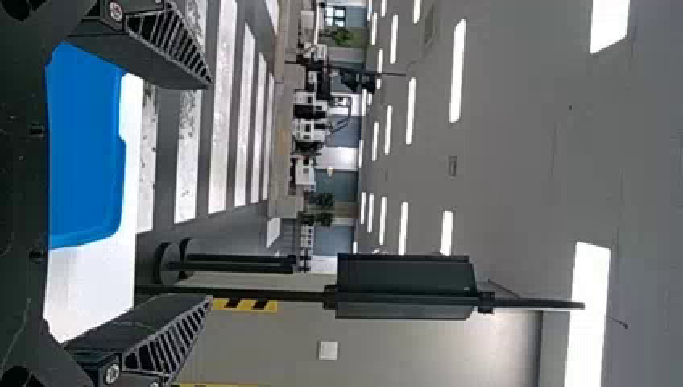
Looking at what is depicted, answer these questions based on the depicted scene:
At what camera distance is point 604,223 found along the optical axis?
6.381 ft

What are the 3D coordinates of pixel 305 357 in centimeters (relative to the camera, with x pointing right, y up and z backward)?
(-24.7, -110.0, -230.9)

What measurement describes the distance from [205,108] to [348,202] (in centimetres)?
701.9

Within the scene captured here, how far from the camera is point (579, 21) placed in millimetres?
2248

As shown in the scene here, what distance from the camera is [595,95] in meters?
2.075

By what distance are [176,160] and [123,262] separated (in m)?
2.008

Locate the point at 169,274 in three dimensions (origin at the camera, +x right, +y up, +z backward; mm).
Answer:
(-1131, -546, -2277)

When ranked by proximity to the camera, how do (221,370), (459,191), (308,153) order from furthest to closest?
(308,153) > (459,191) > (221,370)

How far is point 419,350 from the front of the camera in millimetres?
2341

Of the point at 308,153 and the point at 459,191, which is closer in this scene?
the point at 459,191

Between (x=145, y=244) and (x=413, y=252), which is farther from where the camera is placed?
(x=413, y=252)

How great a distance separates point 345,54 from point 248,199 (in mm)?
6251

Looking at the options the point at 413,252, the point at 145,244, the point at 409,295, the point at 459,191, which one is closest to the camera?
the point at 409,295

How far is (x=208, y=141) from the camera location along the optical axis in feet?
9.833

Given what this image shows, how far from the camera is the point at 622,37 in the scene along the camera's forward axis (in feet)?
6.238

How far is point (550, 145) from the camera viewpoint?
2458mm

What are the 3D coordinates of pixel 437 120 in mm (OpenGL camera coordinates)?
(1334, 1007, -4898)

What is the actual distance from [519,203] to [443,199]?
1692 millimetres

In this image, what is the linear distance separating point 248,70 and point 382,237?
441.7 centimetres

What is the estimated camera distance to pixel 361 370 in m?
2.324

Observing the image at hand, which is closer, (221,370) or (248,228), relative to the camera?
(221,370)

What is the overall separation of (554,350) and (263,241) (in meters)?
4.358

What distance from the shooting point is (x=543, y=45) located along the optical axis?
259.7 centimetres
